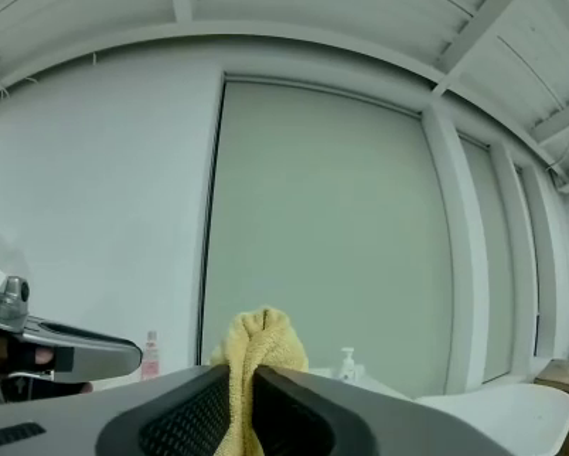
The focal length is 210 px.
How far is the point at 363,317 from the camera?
106.3cm

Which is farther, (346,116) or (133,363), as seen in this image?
(346,116)

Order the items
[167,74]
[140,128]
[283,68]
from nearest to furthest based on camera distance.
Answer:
[140,128], [167,74], [283,68]

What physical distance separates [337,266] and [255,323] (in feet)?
3.46

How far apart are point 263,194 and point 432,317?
1.25 meters

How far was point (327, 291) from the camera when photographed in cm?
106.4

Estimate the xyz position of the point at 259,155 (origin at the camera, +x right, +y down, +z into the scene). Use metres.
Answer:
(-0.133, -0.421, 1.220)

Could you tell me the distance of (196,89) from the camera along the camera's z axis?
1.10 m

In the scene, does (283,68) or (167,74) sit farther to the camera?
(283,68)

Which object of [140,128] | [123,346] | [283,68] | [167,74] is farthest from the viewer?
[283,68]

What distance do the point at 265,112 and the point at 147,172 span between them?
828 millimetres

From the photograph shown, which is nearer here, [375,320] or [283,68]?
[375,320]

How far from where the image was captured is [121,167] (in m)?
0.87

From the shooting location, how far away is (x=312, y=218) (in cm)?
116.3

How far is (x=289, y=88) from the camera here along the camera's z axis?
1.45m

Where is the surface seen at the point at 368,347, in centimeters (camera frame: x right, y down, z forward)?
(47.3, 61.5, 102.4)

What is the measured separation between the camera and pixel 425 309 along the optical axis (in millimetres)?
1166

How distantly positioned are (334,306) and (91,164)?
148.5 centimetres

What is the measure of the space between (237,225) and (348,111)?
1164 mm

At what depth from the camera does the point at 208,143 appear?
1.04 m

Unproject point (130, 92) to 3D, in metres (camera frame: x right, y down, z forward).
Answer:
(-0.890, -0.888, 1.032)

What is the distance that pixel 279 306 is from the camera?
988 mm

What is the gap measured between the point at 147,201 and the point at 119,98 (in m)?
0.81
